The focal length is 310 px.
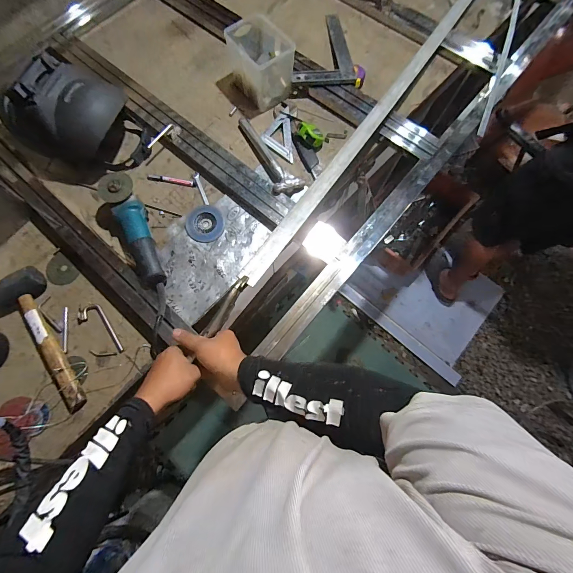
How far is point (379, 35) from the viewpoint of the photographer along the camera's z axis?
0.940m

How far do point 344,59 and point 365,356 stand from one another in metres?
1.175

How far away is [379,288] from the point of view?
1.573 metres

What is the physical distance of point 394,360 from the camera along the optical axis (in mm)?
1503

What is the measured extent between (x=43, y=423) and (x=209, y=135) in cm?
78.9

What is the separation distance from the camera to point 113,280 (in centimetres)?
69.2

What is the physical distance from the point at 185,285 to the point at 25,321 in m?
0.349

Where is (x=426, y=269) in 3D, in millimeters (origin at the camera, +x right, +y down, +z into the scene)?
(694, -90, 1588)

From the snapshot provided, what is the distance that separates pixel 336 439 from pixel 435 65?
1.081 metres

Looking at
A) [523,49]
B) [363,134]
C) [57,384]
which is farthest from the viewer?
[523,49]

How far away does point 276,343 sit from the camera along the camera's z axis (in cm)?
67.3

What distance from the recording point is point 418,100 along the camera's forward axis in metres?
0.900

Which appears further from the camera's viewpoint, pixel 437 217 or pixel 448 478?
pixel 437 217

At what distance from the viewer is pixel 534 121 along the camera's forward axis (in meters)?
1.291

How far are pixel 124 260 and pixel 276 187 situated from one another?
41.8cm

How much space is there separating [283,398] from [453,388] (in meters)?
1.269

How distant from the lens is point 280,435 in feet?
1.284

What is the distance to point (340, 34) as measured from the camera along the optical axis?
920 mm

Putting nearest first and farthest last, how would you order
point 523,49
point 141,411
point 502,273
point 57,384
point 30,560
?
point 30,560 → point 141,411 → point 57,384 → point 523,49 → point 502,273

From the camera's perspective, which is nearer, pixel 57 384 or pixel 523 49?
pixel 57 384

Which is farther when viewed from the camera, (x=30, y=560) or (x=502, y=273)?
(x=502, y=273)

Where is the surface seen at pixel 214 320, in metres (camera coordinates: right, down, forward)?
(-0.130, 0.058, 0.560)

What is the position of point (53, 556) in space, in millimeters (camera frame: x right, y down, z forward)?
(-238, 273, 331)
